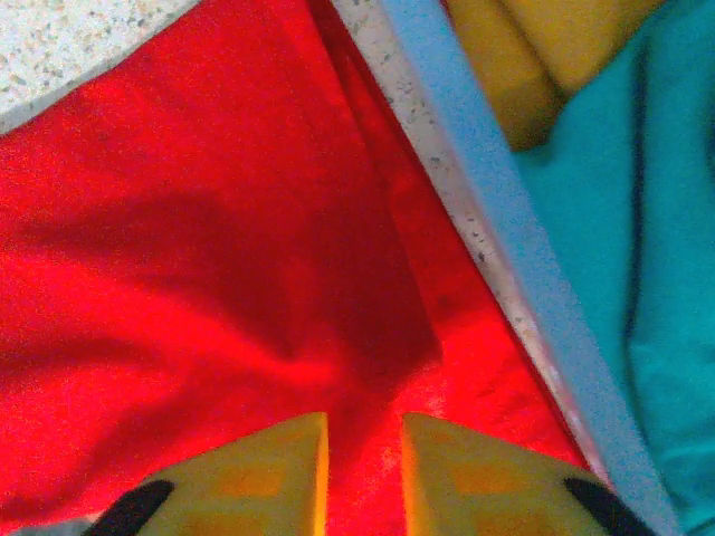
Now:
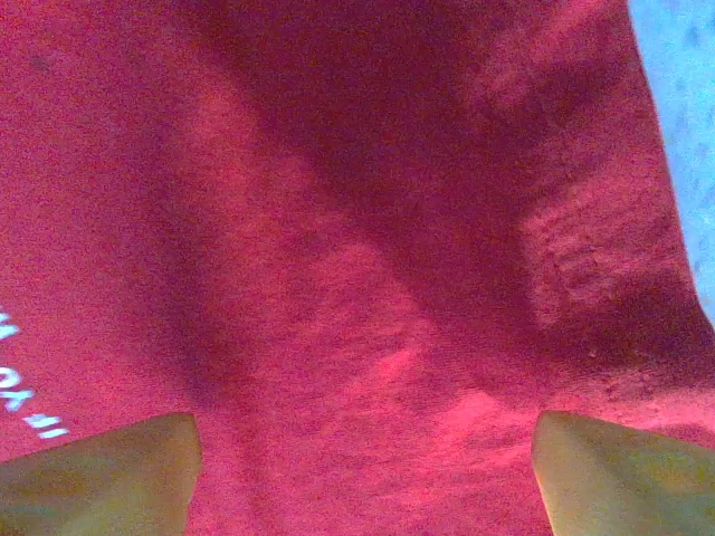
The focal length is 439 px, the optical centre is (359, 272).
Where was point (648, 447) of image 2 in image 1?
on the gripper
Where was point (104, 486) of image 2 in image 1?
on the gripper
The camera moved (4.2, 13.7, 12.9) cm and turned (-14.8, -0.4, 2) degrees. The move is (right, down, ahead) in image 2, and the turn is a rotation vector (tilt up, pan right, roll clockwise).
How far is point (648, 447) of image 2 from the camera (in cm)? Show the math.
Same point in image 1: it moves with the camera, so can't triangulate
Depth by eye ≈ 7.2 cm
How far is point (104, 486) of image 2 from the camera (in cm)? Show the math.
Same point in image 1: it moves with the camera, so can't triangulate
Depth by eye ≈ 6.3 cm
